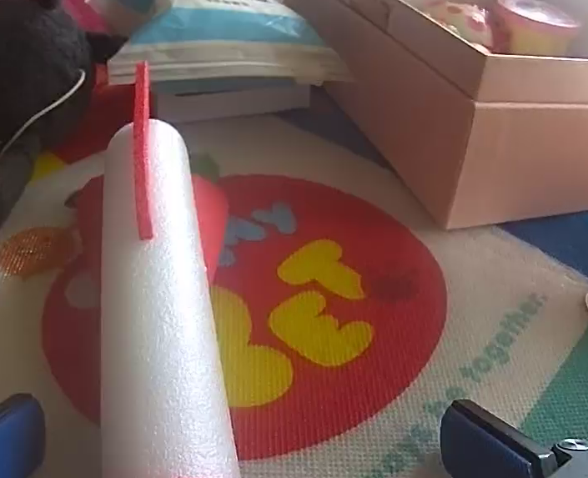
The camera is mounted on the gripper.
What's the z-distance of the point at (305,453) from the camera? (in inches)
The depth is 5.9 inches.

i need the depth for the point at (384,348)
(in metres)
0.181 metres or so.

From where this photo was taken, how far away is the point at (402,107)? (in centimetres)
Close to 24.3 centimetres.

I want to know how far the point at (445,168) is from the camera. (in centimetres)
I'd estimate 22.0 centimetres.

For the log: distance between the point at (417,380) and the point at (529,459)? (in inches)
Just about 2.8 inches.

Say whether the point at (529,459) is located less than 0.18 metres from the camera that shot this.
yes

